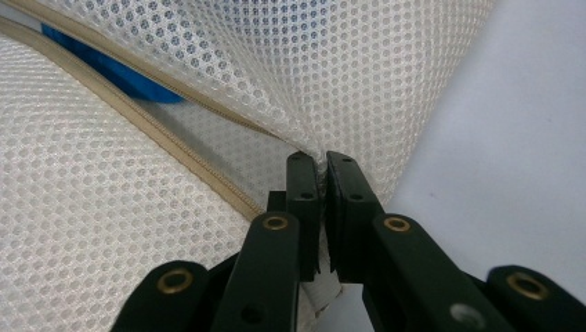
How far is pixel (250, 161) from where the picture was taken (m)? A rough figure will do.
0.13 meters
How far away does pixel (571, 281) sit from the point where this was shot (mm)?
119 millimeters
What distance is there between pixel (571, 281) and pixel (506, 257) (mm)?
26 millimeters
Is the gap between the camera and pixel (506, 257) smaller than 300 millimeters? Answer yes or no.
yes
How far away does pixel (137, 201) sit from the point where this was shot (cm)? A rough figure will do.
9 centimeters
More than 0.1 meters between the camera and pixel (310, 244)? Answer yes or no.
no
